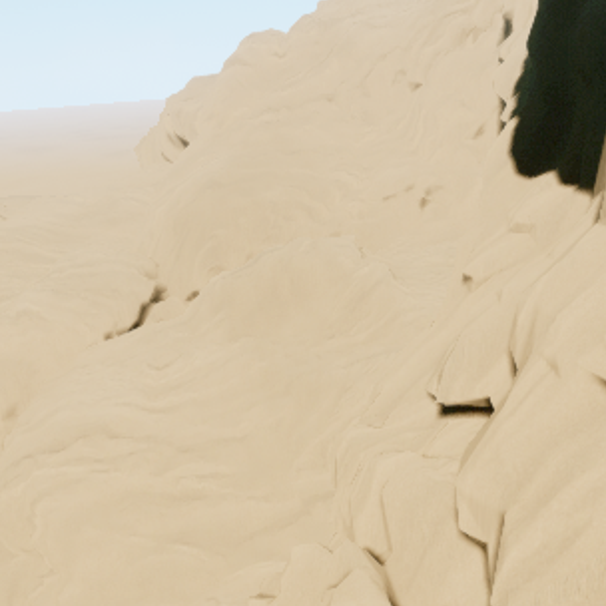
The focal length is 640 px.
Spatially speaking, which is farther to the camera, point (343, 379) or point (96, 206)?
point (96, 206)

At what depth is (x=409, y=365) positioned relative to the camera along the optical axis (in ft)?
39.7

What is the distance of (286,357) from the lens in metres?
26.9

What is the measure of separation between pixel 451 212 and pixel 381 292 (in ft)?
35.8

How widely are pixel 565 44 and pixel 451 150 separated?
24236 millimetres

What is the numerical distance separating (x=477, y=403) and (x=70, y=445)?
69.7 feet

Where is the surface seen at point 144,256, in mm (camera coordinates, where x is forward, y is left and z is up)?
(37960, 8714, 2886)

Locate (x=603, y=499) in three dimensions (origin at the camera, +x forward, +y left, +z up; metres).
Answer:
(5.26, -2.55, -1.64)

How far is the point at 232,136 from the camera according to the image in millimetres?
39450

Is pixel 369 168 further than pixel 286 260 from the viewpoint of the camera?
Yes

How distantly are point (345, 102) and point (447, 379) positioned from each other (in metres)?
31.6

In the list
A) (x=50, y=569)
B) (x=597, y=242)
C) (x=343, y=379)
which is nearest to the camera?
(x=597, y=242)

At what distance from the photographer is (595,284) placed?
6.96 meters

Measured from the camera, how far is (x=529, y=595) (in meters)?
5.26

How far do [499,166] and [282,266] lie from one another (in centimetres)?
1692

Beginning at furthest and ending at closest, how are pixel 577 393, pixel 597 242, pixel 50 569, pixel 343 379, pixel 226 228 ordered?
pixel 226 228, pixel 50 569, pixel 343 379, pixel 597 242, pixel 577 393

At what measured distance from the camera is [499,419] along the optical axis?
286 inches

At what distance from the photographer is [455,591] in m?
7.65

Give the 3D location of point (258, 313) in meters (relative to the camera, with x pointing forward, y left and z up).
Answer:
(29.02, 1.78, -0.34)

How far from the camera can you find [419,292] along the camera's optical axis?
2644 cm

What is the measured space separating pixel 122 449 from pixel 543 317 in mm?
21757

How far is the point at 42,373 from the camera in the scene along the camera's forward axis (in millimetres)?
32507

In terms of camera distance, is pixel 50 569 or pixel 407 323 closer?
pixel 407 323
